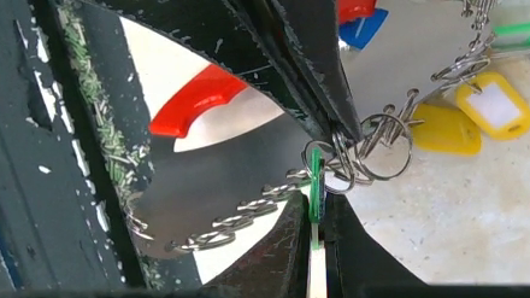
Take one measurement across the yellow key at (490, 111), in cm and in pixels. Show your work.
Actual size ≈ 2.2 cm
Edges: (477, 125), (513, 89)
Size in pixels = √((513 − 477)² + (125 − 89)²) = 51 px
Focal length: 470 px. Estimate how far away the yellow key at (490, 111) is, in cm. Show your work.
Distance from the camera = focal length × actual size ÷ size in pixels = 470 × 2.2 ÷ 51 = 20.3 cm
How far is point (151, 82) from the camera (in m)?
0.234
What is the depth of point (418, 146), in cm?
22.7
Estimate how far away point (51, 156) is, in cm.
24.6
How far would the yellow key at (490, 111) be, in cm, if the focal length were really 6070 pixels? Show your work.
Distance from the camera = focal length × actual size ÷ size in pixels = 6070 × 2.2 ÷ 51 = 261.8 cm
